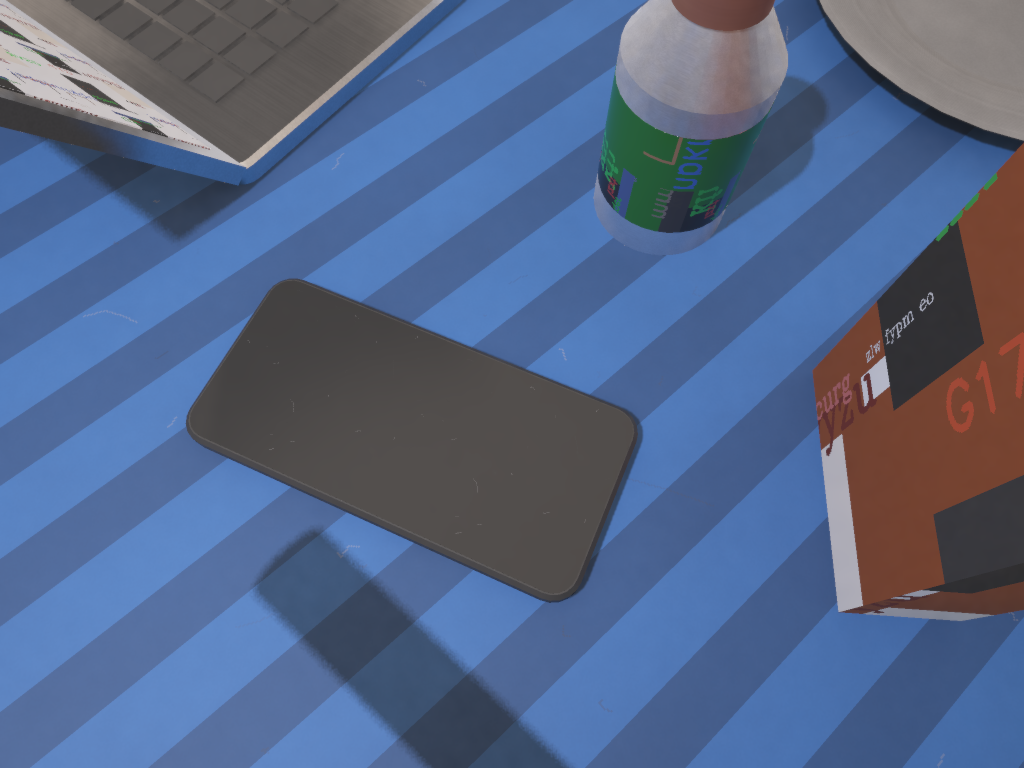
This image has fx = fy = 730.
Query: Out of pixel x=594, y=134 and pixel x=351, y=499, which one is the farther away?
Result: pixel x=594, y=134
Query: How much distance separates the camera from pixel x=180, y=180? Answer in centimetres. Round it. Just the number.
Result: 30
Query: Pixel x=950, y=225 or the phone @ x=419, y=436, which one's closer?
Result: pixel x=950, y=225
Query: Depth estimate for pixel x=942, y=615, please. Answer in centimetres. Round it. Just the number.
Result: 22
